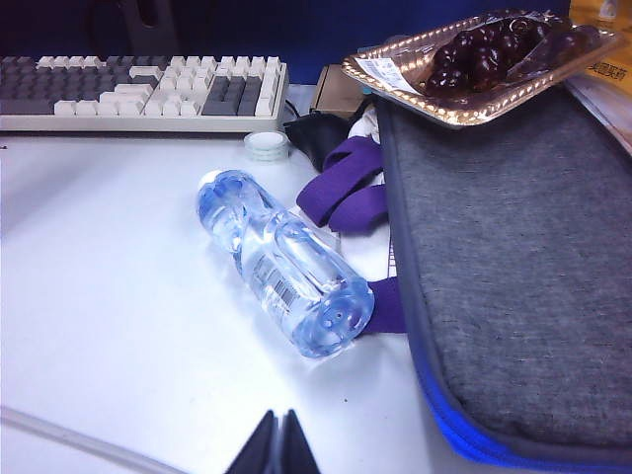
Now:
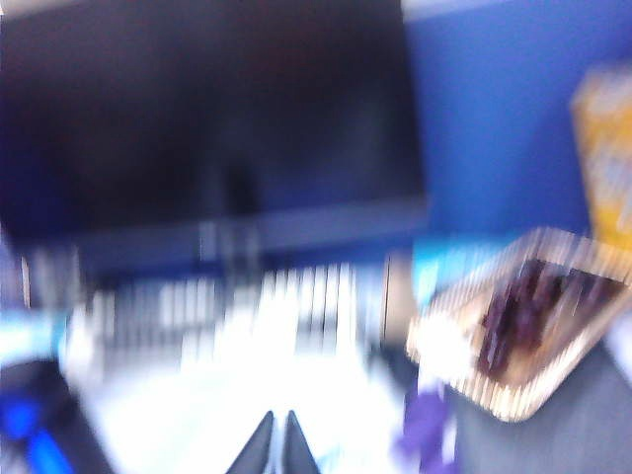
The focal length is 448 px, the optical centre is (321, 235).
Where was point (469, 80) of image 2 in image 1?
out of view
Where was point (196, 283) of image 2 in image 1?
[90, 54]
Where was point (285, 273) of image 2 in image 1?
[204, 55]
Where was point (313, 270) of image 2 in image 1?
[239, 56]
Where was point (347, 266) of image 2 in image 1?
[280, 56]
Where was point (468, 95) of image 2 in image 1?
out of view
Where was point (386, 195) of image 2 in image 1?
out of view
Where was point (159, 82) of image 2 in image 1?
out of view
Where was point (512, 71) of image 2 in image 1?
out of view
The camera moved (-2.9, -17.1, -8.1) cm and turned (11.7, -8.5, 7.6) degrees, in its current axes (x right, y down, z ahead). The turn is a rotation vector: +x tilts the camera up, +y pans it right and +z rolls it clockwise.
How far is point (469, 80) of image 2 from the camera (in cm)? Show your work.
Same point in image 1: out of view, so can't triangulate
Estimated depth ~ 62.5 cm
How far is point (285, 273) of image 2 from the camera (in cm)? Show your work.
Same point in image 1: (204, 55)
Lens distortion: small
Without the rotation = (204, 55) rotated by (-11.7, 8.5, -7.6) degrees = (262, 169)
Disparity in y = 169 - 273 = -104 px
Pixels from centre = 169 - 235 = -66 px
Depth = (focal length * move down - pixels from centre * move ahead) / disparity = (448 * (-17.1) - (-66) * (-8.1)) / (-104) = (-7660.8 - 534.6) / (-104) = -8195.4 / (-104) = 78.8 cm
